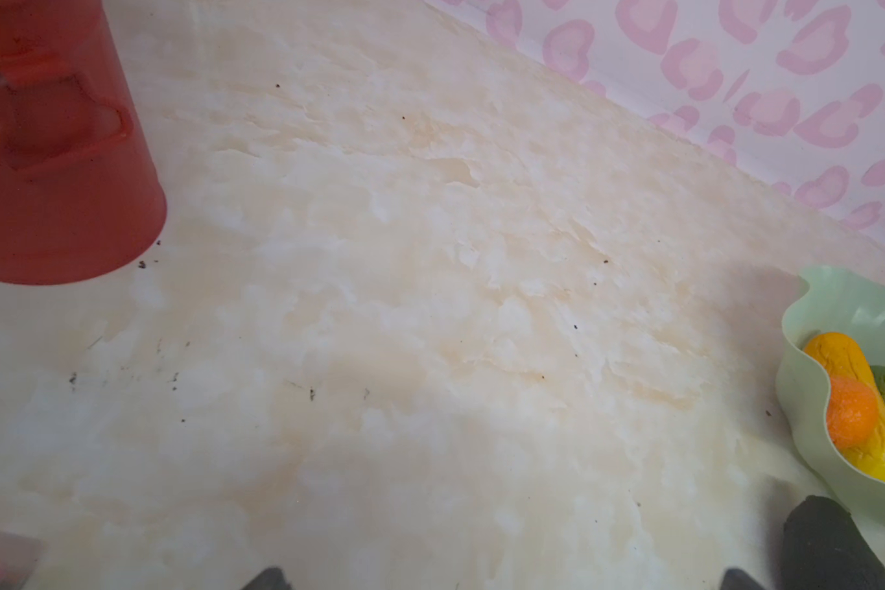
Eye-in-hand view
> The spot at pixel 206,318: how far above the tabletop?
about 0 mm
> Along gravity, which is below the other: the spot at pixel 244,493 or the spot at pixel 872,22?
the spot at pixel 244,493
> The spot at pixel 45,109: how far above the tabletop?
about 84 mm
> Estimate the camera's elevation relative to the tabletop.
about 220 mm
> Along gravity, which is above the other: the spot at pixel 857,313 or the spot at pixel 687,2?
the spot at pixel 687,2
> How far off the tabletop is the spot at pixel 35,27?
about 106 mm
